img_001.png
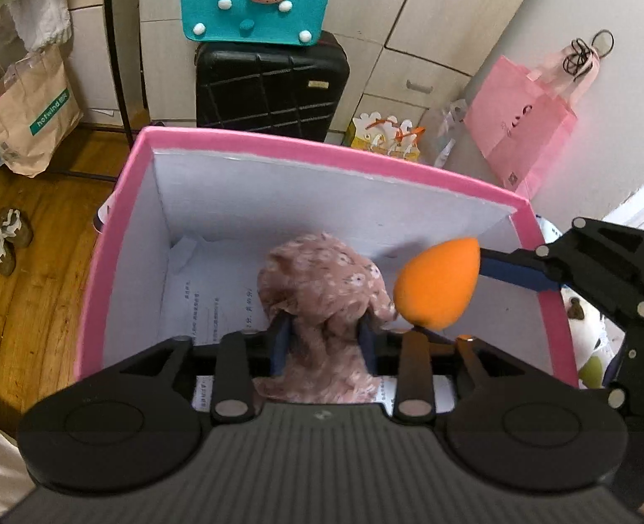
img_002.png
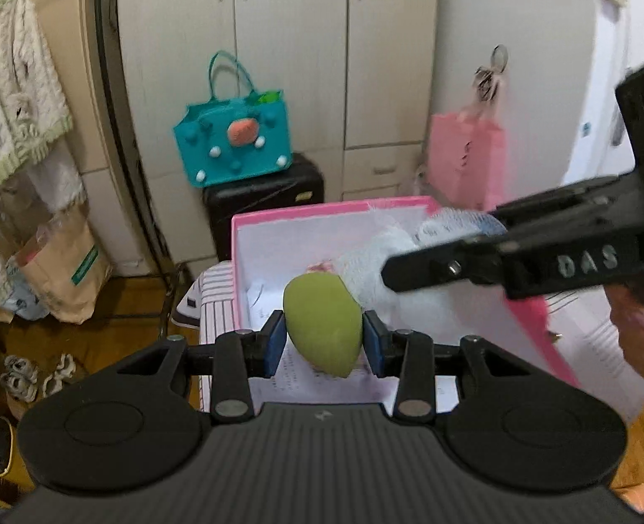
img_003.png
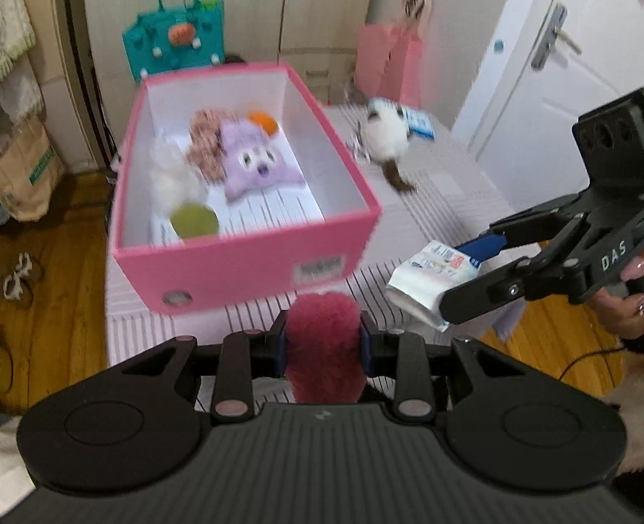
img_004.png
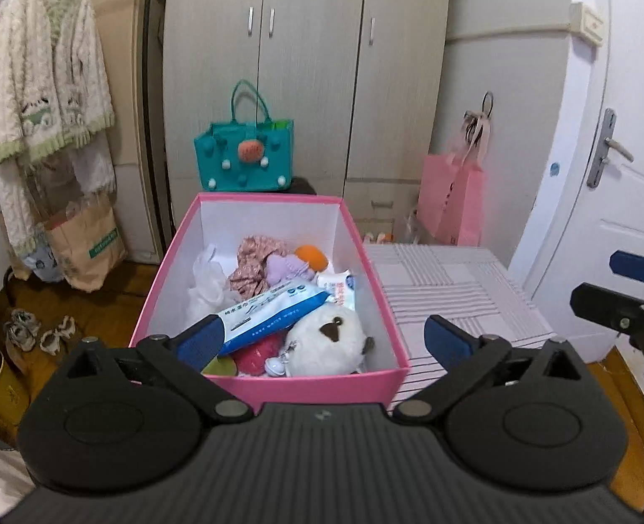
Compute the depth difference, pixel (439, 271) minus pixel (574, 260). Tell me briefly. Estimated -0.204 m.
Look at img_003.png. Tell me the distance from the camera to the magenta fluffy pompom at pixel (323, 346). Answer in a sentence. I'd say 0.122 m.
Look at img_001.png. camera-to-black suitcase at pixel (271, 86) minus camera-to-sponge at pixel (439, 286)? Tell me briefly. 0.457 m farther.
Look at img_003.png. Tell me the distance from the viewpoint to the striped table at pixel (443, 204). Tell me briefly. Roughly 0.418 m from the viewpoint.
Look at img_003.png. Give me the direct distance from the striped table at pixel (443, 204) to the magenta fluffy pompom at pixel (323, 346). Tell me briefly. ~0.361 m
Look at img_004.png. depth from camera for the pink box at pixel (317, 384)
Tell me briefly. Looks like 0.194 m.
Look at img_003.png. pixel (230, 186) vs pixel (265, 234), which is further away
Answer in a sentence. My answer is pixel (230, 186).
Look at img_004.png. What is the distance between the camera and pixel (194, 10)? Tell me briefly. Close to 0.724 m.
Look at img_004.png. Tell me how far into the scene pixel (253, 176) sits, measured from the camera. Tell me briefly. Somewhere near 0.936 m.
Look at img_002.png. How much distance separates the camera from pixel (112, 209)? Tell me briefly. Close to 1.001 m.
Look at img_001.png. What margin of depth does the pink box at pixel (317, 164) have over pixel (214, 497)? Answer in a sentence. My estimate is 0.091 m.
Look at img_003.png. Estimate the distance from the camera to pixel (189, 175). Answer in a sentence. The depth is 0.321 m.
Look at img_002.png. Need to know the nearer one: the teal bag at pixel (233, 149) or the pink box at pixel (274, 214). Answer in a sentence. That's the pink box.
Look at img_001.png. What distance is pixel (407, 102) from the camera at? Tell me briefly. 0.932 m or so.
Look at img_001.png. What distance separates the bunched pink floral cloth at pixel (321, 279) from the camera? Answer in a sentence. I'd estimate 0.140 m.
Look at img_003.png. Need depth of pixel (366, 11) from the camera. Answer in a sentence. Its depth is about 0.928 m.
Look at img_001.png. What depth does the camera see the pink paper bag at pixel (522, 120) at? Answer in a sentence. The depth is 0.574 m.
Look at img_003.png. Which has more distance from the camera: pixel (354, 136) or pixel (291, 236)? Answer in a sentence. My answer is pixel (354, 136).
